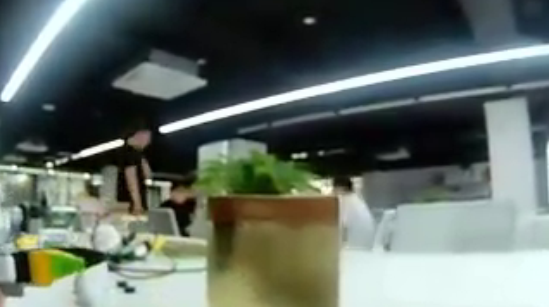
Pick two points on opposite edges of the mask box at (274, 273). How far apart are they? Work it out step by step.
Real size ≈ 12.4 cm
Opposite edges: (208, 273), (339, 273)
Size in pixels = 339 - 208 = 131 px
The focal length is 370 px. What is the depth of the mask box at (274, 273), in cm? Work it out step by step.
Depth = focal length * real size / size in pixels = 370 * 12.4 / 131 = 35.0 cm
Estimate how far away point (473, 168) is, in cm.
496.1
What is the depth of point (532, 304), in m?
0.398
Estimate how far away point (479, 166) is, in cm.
494.9
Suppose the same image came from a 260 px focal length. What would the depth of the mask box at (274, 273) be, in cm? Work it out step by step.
Depth = focal length * real size / size in pixels = 260 * 12.4 / 131 = 24.6 cm
